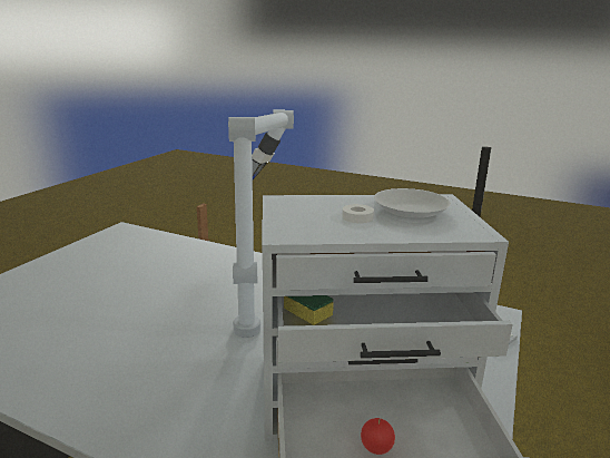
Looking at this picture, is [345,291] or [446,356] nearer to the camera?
[446,356]

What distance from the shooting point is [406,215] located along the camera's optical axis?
3.306ft

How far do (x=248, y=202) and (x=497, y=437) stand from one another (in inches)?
31.49

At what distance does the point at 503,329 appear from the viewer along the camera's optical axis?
0.87m

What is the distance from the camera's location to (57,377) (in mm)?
1243

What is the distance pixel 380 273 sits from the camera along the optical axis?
0.92 m

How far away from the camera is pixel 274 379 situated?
1.09 metres

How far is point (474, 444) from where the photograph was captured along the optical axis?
3.041 feet

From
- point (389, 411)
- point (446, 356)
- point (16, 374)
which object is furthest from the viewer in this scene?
point (16, 374)

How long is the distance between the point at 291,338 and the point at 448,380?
1.505 feet

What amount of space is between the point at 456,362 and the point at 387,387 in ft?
0.53

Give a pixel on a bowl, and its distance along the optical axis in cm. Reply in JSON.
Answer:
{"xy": [412, 202], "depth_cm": 111.8}

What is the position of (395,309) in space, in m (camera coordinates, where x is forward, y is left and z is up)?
(1.030, -0.193, -0.171)

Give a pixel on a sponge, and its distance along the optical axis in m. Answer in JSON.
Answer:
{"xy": [310, 307], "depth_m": 0.957}

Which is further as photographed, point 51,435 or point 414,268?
point 51,435

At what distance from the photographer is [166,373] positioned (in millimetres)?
1265

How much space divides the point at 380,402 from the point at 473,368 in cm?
21.9

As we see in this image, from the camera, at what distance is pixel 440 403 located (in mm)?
1025

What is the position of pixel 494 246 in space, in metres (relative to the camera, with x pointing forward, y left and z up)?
(0.928, -0.365, -0.034)
